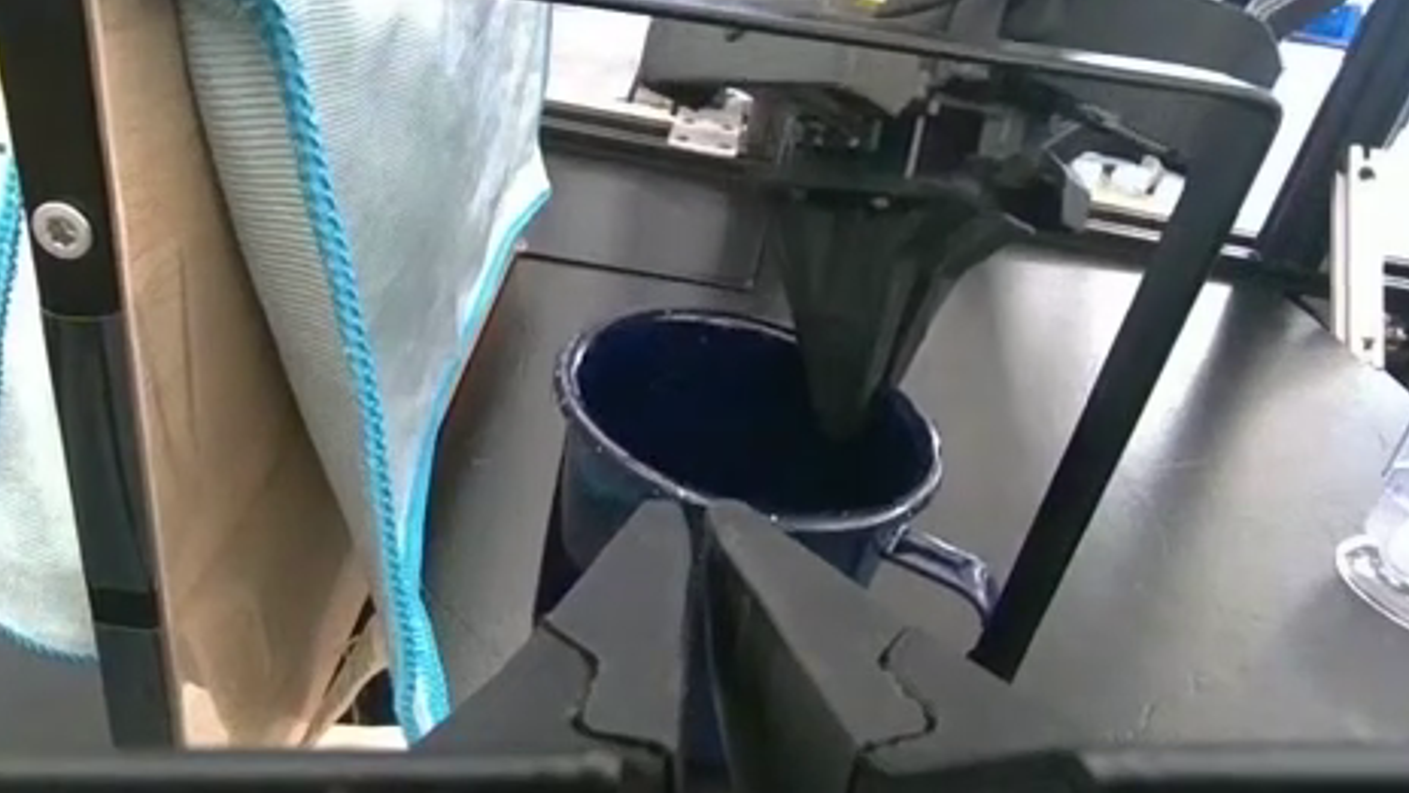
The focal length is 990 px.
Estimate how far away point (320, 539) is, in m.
0.227
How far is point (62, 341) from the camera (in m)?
0.128
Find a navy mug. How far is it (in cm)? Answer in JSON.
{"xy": [678, 384], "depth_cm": 29.4}
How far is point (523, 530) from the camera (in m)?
0.342
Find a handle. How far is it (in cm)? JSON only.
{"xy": [921, 554], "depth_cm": 24.9}
